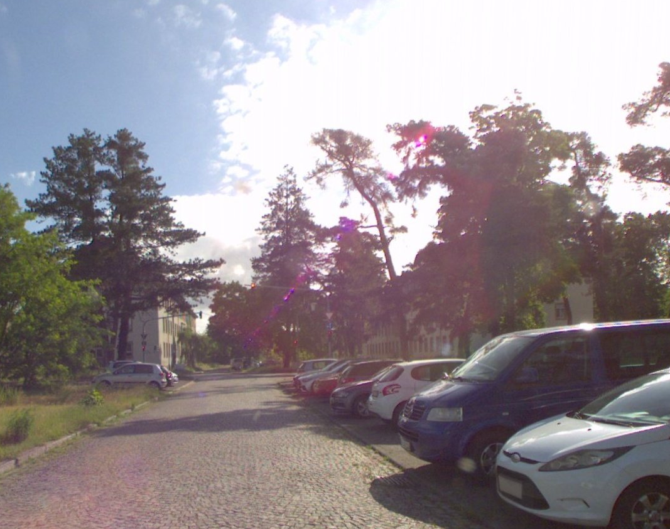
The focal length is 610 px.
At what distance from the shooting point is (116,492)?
6.59m

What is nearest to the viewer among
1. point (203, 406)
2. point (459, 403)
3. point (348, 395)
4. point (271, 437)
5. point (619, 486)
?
point (619, 486)

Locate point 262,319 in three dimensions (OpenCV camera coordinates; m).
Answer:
(-9.17, 6.52, 73.74)

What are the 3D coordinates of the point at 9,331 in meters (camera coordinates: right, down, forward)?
(-14.87, 2.83, 25.57)

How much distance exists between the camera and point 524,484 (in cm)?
558

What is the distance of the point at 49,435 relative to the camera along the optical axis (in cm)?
1114

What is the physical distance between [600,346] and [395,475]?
3.08 metres

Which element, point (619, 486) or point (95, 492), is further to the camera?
point (95, 492)

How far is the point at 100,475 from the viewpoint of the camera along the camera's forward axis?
7.55 m

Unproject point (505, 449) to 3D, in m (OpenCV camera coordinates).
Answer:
(1.64, 1.82, 6.21)

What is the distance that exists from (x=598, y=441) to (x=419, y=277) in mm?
27394

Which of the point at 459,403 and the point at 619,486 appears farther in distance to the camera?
the point at 459,403

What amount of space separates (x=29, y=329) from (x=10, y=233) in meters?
5.44

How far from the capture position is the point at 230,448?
9.87m

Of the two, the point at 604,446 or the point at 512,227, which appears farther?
the point at 512,227

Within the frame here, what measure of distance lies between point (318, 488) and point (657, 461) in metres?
3.48

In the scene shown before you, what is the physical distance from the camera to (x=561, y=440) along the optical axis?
577 centimetres

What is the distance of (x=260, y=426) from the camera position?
13421 millimetres

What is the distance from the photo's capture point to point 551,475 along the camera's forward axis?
5513 millimetres

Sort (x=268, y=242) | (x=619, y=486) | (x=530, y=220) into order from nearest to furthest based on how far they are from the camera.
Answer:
1. (x=619, y=486)
2. (x=530, y=220)
3. (x=268, y=242)

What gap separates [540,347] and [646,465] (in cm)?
434

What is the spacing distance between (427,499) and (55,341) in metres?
23.9

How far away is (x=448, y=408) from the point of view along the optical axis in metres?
7.82
